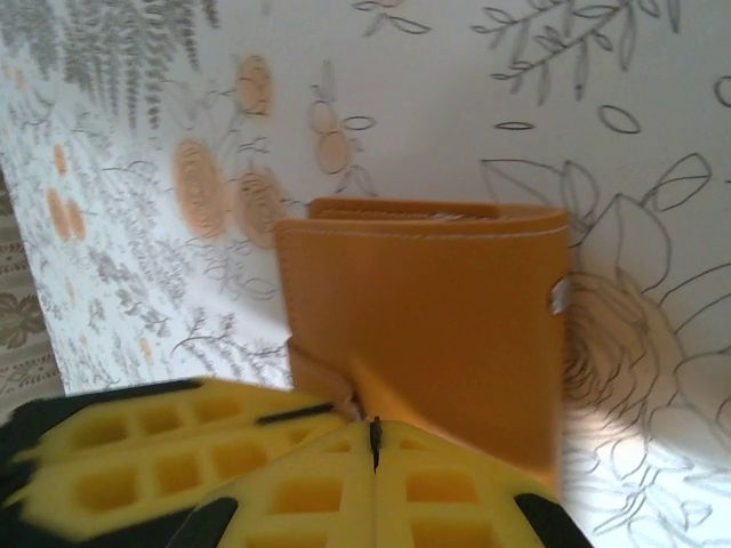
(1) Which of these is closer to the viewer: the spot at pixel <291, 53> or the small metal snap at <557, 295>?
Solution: The small metal snap at <557, 295> is closer.
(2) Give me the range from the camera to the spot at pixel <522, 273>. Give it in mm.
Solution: The spot at pixel <522, 273> sits about 81 mm away.
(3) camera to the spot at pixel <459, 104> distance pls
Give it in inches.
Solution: The spot at pixel <459, 104> sits about 3.7 in away.
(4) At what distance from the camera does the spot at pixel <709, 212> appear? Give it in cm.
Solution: 7.1 cm or so.
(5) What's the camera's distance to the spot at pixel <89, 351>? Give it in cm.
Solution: The camera is 36.9 cm from the spot at pixel <89, 351>.
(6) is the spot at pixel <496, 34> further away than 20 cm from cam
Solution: No.
